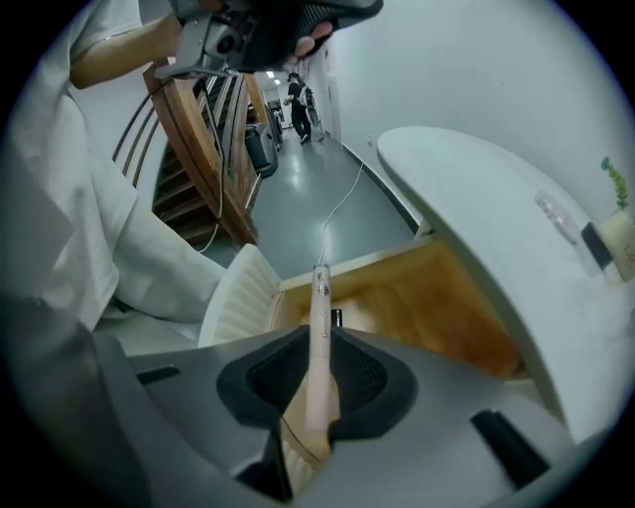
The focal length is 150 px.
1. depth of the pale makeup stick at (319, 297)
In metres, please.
About 0.122 m.
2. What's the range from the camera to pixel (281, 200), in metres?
About 1.465 m.
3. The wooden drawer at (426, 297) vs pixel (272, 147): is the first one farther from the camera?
No.
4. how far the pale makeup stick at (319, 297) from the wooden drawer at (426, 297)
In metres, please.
About 0.226 m.
